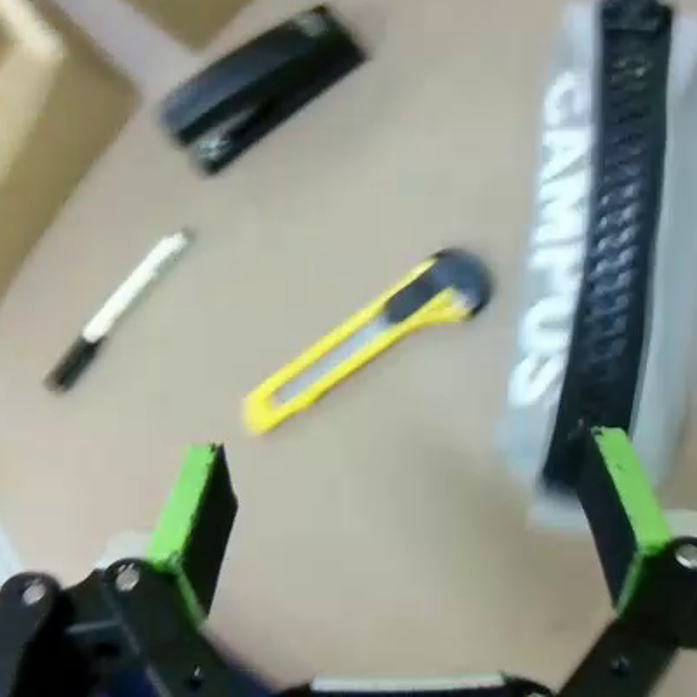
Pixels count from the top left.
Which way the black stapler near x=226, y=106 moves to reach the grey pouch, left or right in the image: right.
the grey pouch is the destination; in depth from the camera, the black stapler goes closer
